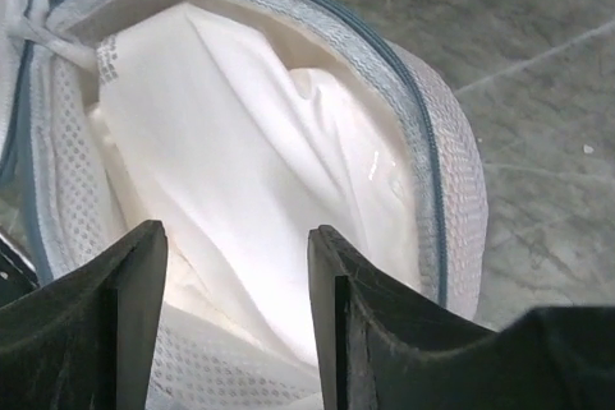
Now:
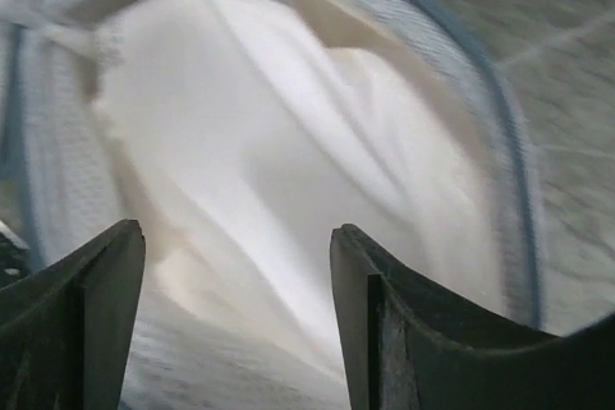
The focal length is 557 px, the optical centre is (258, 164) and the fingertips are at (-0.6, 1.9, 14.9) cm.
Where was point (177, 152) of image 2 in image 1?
[162, 158]
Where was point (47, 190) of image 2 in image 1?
[48, 187]
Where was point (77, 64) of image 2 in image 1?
[78, 76]
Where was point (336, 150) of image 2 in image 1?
[292, 157]
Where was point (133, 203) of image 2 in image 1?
[123, 202]
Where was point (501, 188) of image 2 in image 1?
[420, 184]
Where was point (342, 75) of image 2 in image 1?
[298, 91]
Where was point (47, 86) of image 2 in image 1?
[52, 94]
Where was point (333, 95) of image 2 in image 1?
[291, 109]
